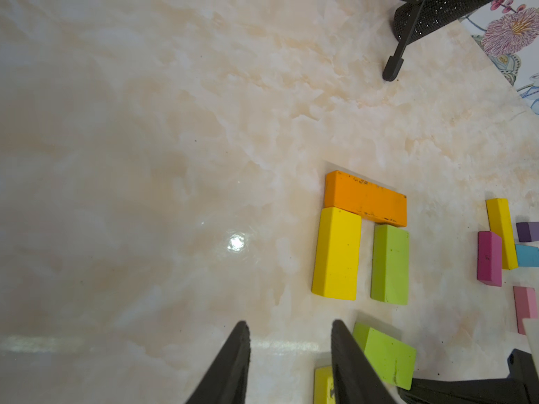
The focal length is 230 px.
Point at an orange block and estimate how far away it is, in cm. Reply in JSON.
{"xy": [365, 198], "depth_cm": 19.1}
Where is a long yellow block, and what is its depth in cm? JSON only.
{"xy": [501, 234], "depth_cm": 31.6}
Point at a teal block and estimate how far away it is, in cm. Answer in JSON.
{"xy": [527, 256], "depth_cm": 34.5}
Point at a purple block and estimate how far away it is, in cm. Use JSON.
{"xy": [530, 231], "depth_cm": 36.2}
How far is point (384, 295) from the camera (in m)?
0.187
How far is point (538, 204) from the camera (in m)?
0.444
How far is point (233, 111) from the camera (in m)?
0.160
